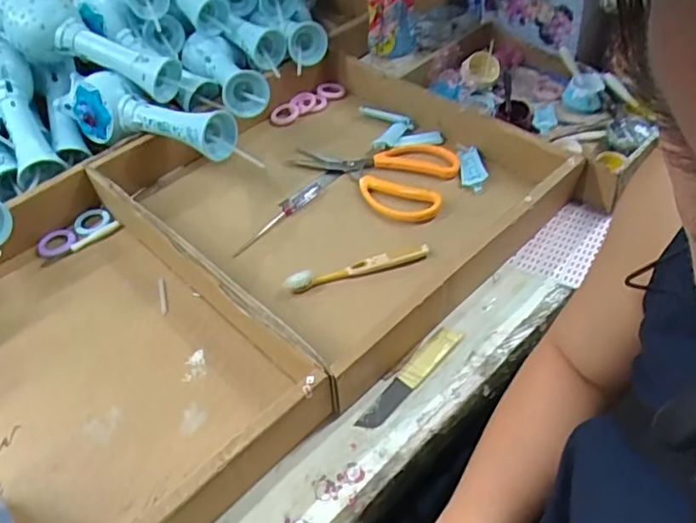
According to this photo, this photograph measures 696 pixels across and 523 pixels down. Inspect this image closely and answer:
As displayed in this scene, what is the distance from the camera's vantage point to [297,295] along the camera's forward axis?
52.9 cm

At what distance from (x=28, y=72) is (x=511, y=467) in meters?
0.647

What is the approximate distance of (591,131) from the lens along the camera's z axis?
26.38 inches

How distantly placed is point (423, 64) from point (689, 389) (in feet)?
1.965

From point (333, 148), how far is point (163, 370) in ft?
1.133

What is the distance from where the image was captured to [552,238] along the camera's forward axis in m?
0.572

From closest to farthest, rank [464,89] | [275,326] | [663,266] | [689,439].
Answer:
[689,439], [663,266], [275,326], [464,89]

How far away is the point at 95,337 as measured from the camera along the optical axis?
511 mm

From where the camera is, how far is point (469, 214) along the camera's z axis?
1.929ft

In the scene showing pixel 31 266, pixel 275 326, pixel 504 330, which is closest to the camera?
pixel 275 326

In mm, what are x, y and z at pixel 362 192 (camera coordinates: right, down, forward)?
(16, -74, 626)

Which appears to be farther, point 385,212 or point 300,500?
point 385,212

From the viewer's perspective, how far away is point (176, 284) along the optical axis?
1.797 ft

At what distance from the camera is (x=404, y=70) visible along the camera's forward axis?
76.0 cm

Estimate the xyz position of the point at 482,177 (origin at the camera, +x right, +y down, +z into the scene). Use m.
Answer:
(0.146, -0.091, 0.626)

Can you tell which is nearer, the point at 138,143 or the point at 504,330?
the point at 504,330

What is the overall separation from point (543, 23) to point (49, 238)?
634 mm

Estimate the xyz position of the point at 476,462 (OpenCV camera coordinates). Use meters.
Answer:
(0.091, 0.143, 0.411)

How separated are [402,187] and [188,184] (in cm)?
23.6

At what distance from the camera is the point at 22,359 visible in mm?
492

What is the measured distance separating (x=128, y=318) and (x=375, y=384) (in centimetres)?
23.4

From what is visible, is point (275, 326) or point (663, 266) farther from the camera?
point (275, 326)

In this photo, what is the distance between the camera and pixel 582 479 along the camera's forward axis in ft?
1.084
